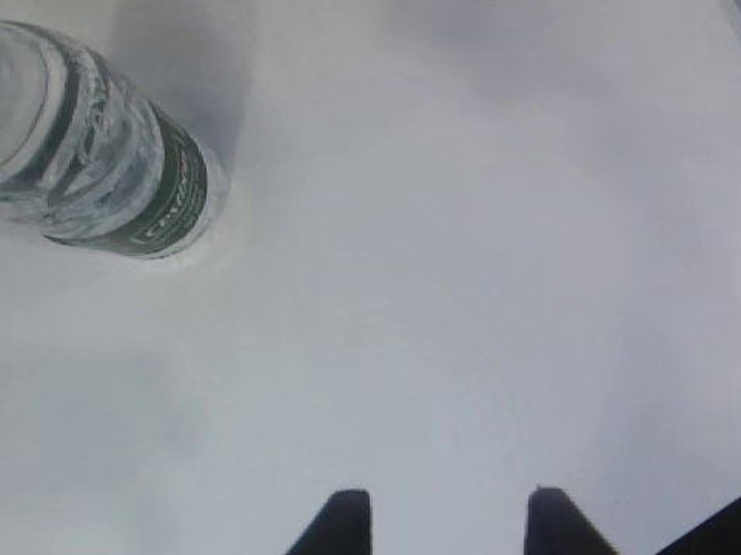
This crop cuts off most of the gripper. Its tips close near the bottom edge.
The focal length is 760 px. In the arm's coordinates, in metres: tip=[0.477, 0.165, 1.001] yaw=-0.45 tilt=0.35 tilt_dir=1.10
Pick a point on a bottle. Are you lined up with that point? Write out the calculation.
Bottle: at (51, 139)
Where the gripper would land: (437, 401)
Error right in the picture ≈ -0.109 m
Error up in the picture ≈ 0.085 m
Picture right, in the arm's axes = (cos(yaw), sin(yaw)) = (cos(-0.45), sin(-0.45)) = (0.900, -0.435)
Picture up, in the arm's axes = (-sin(yaw), cos(yaw)) = (0.435, 0.900)
Move = error right × picture right + error up × picture up = -0.109 × (0.900, -0.435) + 0.085 × (0.435, 0.900) = (-0.061, 0.124) m
New position = tip + move = (0.477, 0.165) + (-0.061, 0.124) = (0.416, 0.289) m
Length of the move = √((-0.061)² + 0.124²) = 0.138 m
Lined up (within 0.02 m)? 0.138 ≥ 0.02, so no
